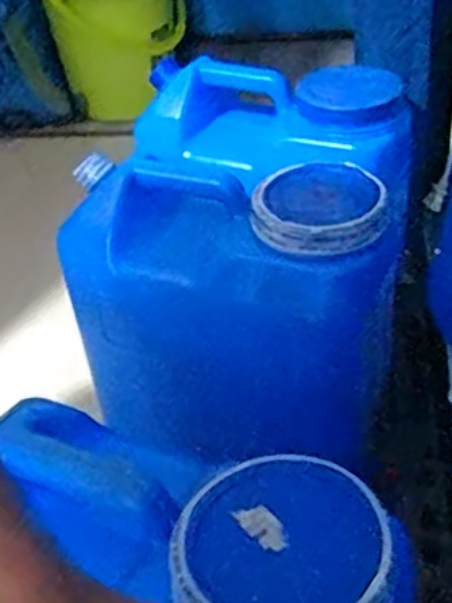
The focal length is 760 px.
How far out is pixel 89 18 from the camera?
5.129 ft

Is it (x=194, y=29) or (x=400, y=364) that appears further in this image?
(x=194, y=29)

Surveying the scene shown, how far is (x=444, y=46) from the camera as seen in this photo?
34.26 inches

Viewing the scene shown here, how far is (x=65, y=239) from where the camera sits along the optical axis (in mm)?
773

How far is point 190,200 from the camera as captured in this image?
725 mm

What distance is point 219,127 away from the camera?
93.1cm

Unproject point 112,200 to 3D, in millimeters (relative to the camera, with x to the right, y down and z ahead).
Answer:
(-109, -97, 746)

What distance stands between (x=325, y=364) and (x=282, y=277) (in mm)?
117

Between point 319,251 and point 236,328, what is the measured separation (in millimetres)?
125

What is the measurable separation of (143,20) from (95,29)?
10.1cm

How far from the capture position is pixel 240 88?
90.3 cm

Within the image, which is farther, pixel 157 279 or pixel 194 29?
pixel 194 29

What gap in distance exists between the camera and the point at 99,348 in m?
0.784

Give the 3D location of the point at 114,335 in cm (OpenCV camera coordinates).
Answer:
(-11.1, 3.4, 77.2)

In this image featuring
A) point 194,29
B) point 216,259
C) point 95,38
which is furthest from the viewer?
point 194,29

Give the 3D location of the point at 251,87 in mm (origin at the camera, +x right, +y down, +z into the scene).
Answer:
(30, -249, 894)

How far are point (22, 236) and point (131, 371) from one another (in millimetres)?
1216

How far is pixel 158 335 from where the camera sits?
75.3 cm

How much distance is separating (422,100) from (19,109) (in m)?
1.099

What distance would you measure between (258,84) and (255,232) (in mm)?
283

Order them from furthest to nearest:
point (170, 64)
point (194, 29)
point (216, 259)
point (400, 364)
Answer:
point (194, 29)
point (170, 64)
point (400, 364)
point (216, 259)

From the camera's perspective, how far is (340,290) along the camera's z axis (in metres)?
0.684
